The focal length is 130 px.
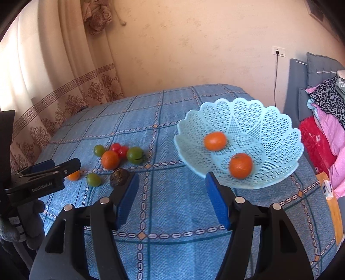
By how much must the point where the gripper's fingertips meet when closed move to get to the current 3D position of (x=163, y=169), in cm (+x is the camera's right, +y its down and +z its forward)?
(-1.4, 1.4, 10.1)

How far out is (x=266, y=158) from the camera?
18.6cm

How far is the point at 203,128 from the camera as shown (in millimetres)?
261

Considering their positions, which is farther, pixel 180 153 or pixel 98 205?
pixel 180 153

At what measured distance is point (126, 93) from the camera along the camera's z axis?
44.99 inches

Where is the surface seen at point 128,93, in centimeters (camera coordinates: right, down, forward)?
(-39.7, -44.3, 114.1)

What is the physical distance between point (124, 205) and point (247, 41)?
1295mm

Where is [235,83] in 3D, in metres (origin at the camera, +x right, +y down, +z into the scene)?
(0.578, -0.521, 1.005)

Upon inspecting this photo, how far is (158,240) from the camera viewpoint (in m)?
0.14

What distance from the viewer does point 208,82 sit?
1037 millimetres

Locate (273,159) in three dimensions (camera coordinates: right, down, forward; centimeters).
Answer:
(17.2, 3.2, 17.0)

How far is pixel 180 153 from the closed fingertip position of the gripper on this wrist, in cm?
5.5

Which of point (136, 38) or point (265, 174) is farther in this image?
point (136, 38)

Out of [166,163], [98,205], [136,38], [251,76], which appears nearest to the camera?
[98,205]

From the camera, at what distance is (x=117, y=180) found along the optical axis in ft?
0.66

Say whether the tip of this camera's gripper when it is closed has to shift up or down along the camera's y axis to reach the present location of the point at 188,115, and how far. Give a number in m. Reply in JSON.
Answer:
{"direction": "up", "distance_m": 0.085}

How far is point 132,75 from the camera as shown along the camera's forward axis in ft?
3.39

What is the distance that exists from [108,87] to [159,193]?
1124 mm

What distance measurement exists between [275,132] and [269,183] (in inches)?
5.61

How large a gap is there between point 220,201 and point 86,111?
26.94 inches

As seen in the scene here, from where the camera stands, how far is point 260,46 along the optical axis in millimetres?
735

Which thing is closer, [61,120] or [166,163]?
[166,163]

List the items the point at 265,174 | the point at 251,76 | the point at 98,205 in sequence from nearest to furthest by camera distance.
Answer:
the point at 98,205 < the point at 265,174 < the point at 251,76

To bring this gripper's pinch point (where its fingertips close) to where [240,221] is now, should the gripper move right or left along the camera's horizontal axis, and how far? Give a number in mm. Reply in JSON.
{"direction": "right", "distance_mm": 36}

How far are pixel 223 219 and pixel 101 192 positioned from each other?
21.8 centimetres

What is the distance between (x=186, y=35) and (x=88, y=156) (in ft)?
3.46

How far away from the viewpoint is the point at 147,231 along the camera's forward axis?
0.15 metres
